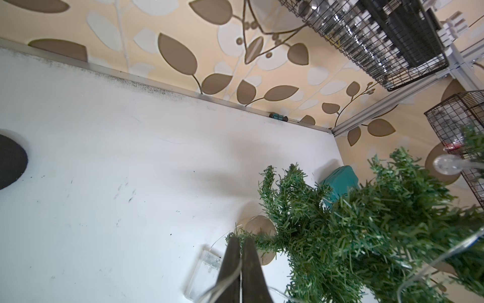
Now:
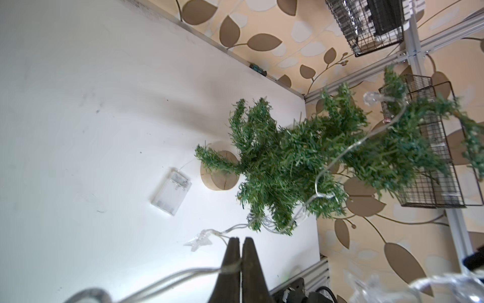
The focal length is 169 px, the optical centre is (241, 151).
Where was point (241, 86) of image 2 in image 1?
[264, 138]
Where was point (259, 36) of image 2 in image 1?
[274, 89]
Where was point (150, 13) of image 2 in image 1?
[174, 96]
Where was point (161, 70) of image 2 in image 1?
[187, 143]
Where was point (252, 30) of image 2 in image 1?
[268, 85]
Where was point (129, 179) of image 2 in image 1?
[160, 269]
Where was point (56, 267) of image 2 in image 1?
out of view
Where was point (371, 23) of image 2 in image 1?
[402, 59]
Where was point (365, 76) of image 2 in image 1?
[400, 99]
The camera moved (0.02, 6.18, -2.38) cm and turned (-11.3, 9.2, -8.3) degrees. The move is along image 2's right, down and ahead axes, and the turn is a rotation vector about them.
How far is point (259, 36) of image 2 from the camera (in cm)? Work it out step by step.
In image 1: (274, 89)
Lens distortion: small, but non-square pixels can throw off triangulation
Depth by eye ≈ 54.7 cm
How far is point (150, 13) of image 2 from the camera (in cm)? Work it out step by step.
In image 1: (174, 96)
Lens distortion: small, but non-square pixels can throw off triangulation
Depth by eye ≈ 41.7 cm
